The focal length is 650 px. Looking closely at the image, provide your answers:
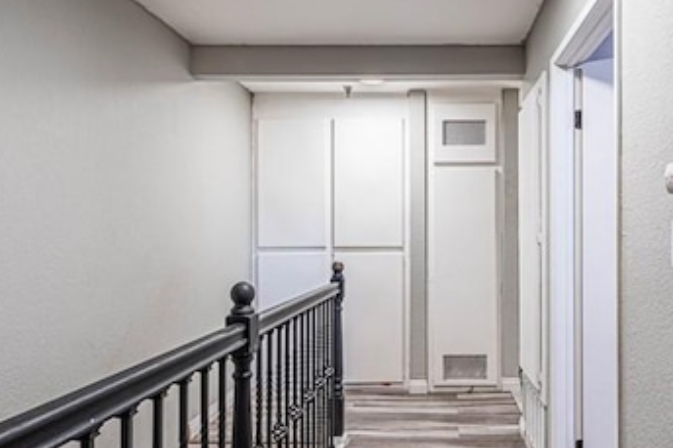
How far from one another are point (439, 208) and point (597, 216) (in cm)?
234

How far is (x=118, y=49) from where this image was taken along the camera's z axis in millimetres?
3016

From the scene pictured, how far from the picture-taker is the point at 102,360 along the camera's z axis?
9.41 feet

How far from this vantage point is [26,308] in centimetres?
235

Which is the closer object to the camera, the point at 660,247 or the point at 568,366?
the point at 660,247

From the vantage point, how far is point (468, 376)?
4916mm

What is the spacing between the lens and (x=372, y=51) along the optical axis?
3704mm

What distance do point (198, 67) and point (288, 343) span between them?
1.99 m

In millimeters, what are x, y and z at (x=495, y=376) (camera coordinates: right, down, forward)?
(1236, 1179, 4869)

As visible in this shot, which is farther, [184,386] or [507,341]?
[507,341]

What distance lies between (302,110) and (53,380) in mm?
3127

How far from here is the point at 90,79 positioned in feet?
9.14

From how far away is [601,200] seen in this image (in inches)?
105

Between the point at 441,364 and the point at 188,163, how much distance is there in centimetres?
244

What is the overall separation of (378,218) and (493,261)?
962 mm

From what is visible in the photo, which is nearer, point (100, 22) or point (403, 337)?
point (100, 22)

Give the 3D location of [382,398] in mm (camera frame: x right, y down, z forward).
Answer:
(350, 1292, 4750)

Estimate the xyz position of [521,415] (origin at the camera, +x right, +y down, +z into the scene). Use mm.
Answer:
(1184, 1225, 4010)

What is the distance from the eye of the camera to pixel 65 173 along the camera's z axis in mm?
2608

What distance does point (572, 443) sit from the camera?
2662 millimetres

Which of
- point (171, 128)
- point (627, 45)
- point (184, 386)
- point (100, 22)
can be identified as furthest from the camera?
point (171, 128)

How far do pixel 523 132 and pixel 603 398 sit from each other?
1.61 metres

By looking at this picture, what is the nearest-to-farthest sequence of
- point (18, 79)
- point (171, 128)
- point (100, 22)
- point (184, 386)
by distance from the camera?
point (184, 386) → point (18, 79) → point (100, 22) → point (171, 128)
